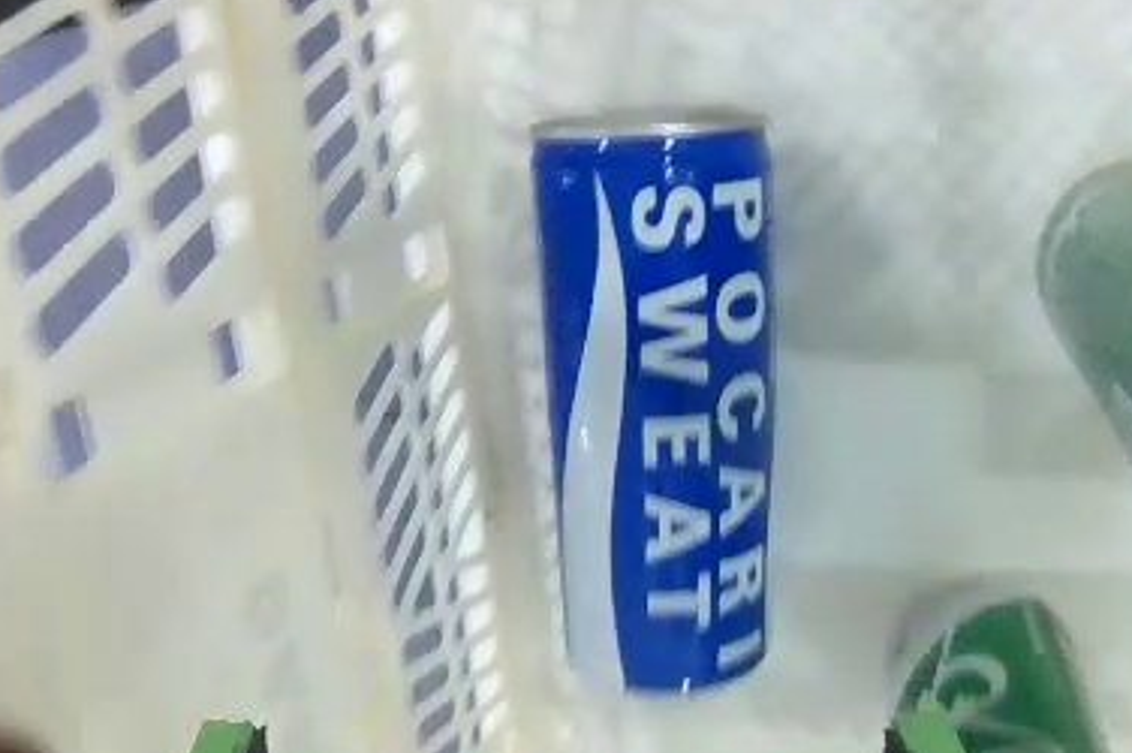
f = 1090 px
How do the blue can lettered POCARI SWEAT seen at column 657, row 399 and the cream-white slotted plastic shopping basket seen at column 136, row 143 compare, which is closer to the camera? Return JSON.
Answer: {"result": "cream-white slotted plastic shopping basket"}
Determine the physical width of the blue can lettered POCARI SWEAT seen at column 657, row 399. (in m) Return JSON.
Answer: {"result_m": 0.045}
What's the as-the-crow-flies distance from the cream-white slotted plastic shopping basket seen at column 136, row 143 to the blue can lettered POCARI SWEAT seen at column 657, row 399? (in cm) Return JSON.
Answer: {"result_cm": 10.6}
